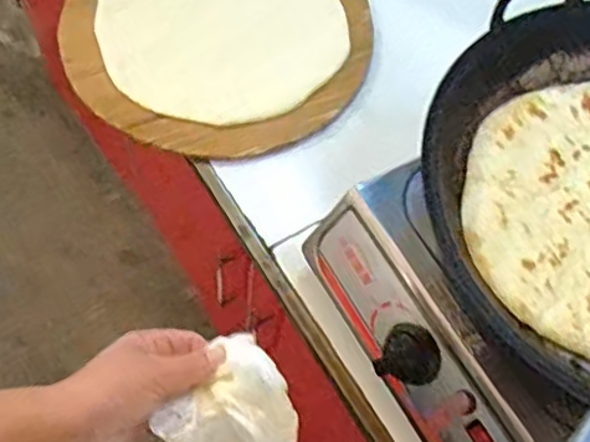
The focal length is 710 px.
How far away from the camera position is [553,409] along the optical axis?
0.538 metres

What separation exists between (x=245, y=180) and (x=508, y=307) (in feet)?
1.072

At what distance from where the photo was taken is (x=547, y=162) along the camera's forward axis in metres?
0.595

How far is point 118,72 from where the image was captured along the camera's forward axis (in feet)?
2.571

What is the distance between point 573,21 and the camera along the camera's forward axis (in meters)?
0.631

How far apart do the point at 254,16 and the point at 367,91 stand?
0.158 m

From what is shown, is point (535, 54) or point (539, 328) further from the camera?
point (535, 54)

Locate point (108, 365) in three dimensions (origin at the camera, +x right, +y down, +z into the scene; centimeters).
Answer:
(-12.6, 9.8, 47.1)

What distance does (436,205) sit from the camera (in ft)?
1.829

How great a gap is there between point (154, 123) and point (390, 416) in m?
0.392

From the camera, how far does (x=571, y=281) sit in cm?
54.4

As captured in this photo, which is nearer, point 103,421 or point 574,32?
point 103,421

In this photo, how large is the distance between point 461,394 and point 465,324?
5.6 cm

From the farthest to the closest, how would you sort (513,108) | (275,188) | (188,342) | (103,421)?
(275,188), (513,108), (188,342), (103,421)

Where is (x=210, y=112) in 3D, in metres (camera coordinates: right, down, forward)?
(-0.093, -0.119, 0.772)

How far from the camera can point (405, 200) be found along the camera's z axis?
2.032ft

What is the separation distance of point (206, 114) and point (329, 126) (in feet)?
0.447

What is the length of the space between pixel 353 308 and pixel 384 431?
0.118 m

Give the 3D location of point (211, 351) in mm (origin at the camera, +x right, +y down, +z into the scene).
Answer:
(-59, 93, 495)

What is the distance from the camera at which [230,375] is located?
480 mm

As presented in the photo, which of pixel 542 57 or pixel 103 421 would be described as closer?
pixel 103 421

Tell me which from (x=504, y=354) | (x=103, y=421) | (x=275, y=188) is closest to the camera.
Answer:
(x=103, y=421)

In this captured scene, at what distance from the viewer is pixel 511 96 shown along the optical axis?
2.092 ft
